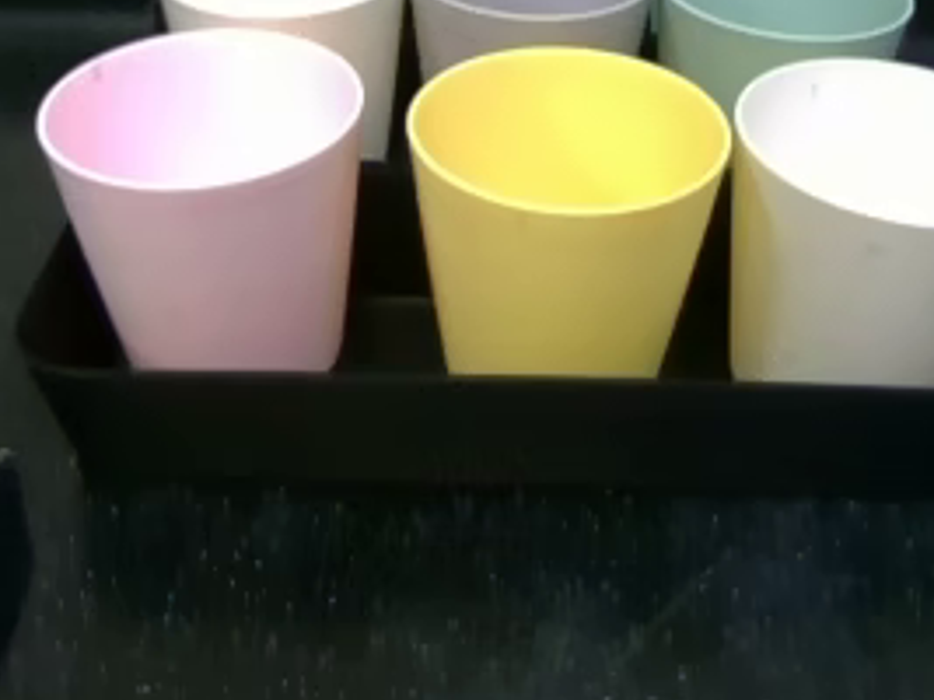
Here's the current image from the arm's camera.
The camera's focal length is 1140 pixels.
Which way do you tap the pink cup seen at (201, 124), right or left in this view, to close the gap between it and the yellow cup seen at (575, 141)?
right
To get the pink cup seen at (201, 124) sliding toward the yellow cup seen at (575, 141), which side of it do I hit, right or left, camera view?
left
